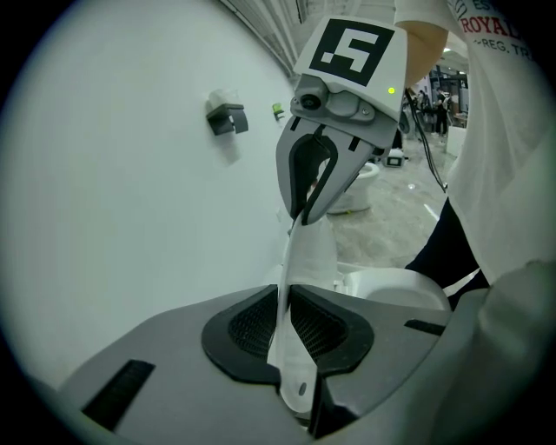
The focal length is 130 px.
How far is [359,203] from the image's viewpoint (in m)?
1.229

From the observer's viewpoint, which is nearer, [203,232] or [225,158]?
[203,232]

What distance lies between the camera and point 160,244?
265mm

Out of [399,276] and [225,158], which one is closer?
[399,276]

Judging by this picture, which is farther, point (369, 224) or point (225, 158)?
point (369, 224)

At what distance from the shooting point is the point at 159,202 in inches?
10.77

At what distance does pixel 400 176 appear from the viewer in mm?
1447

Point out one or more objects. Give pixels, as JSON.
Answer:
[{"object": "thin white toilet lid", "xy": [307, 256]}]

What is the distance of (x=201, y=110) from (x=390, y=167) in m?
2.534

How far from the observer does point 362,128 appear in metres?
0.086

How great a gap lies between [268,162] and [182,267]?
91.1 centimetres

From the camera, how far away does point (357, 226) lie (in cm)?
111.8

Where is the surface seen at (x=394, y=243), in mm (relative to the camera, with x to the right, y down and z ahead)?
(893, 192, 843)

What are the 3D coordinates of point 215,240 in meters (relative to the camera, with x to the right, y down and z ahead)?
(-0.243, 0.077, 0.454)

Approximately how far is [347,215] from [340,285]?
1.016m

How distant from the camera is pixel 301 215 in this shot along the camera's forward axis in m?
0.138

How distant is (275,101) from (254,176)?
4.810 ft

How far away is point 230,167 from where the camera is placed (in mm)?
571
